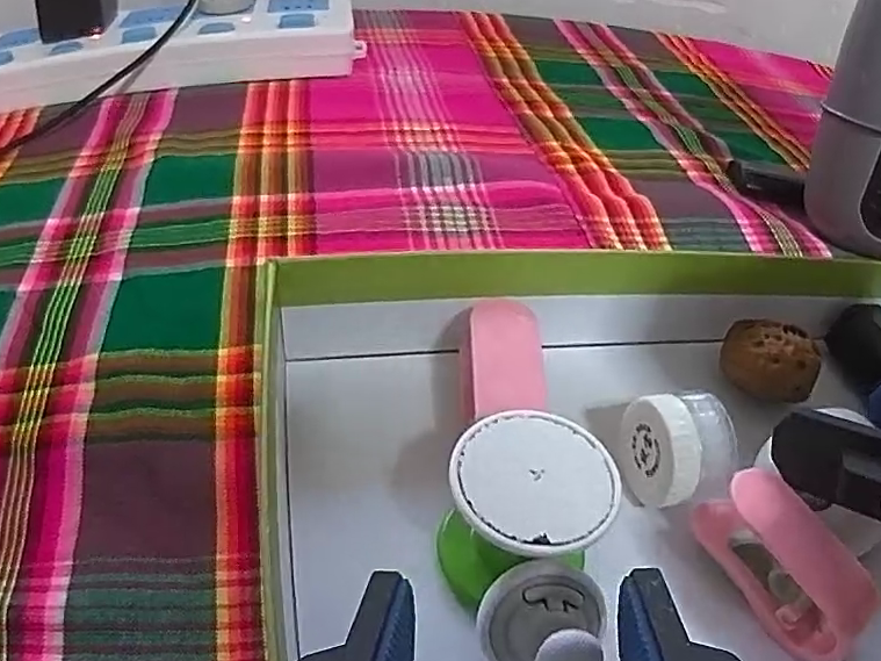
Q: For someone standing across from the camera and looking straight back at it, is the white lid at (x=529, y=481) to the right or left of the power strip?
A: Left
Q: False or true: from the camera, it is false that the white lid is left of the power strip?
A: True
